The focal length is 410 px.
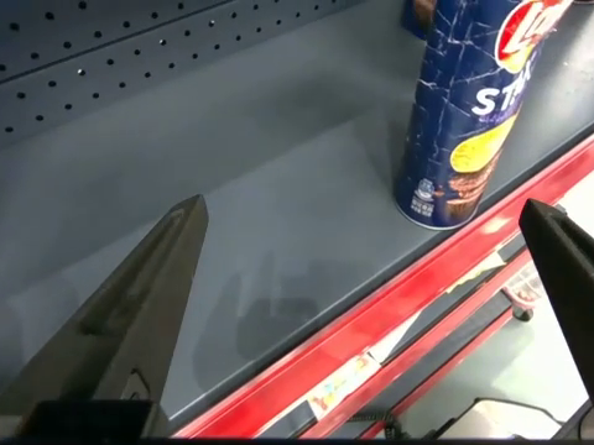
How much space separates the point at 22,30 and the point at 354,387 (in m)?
0.58

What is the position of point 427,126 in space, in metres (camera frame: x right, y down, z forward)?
(0.077, -0.056, 0.233)

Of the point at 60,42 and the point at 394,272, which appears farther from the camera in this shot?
the point at 60,42

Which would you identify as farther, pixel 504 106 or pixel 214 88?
pixel 214 88

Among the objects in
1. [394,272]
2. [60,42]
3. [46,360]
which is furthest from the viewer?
[60,42]

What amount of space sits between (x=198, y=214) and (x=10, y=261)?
0.843 ft

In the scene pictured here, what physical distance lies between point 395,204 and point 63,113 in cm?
30.1

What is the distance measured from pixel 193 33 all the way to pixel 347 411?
1.804 ft

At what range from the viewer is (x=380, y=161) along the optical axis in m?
0.34

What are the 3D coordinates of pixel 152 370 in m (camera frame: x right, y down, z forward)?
(-0.030, 0.031, 0.087)

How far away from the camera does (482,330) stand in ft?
3.46

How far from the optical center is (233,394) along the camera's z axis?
0.782 ft

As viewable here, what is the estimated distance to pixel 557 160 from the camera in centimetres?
32.6

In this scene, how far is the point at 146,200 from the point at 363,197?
0.551 ft

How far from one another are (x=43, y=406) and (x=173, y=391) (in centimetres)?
19.6

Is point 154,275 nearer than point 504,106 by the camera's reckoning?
Yes

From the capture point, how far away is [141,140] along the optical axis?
1.202 feet

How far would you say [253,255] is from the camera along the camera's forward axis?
293 mm

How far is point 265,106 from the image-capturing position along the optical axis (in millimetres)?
381

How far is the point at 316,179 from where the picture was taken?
0.33 m

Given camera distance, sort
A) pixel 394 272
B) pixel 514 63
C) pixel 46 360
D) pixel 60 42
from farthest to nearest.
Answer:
1. pixel 60 42
2. pixel 394 272
3. pixel 514 63
4. pixel 46 360

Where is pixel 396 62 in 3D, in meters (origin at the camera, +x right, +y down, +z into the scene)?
(0.102, -0.163, 0.408)

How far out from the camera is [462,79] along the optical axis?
7.81 inches
